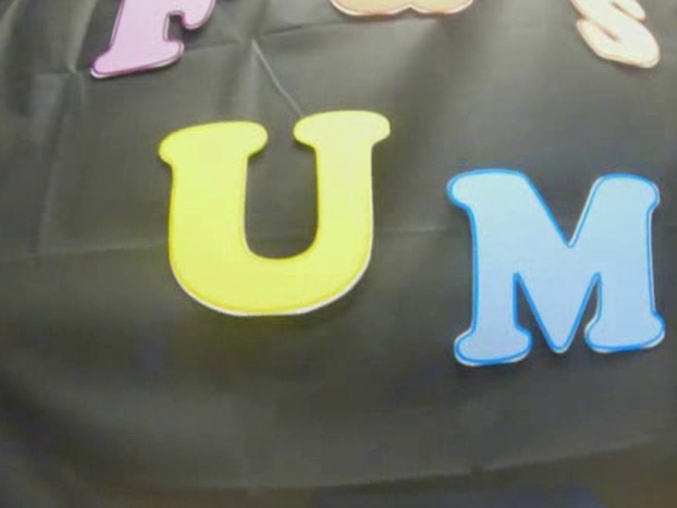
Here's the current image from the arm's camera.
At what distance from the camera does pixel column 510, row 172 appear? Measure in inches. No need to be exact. 28 in
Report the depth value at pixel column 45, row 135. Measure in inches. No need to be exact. 29 in
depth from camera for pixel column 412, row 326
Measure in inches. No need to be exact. 27 in
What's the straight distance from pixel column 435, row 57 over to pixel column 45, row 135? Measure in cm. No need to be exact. 69 cm
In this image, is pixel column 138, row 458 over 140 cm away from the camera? No
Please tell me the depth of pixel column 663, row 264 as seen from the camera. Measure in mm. 679 mm
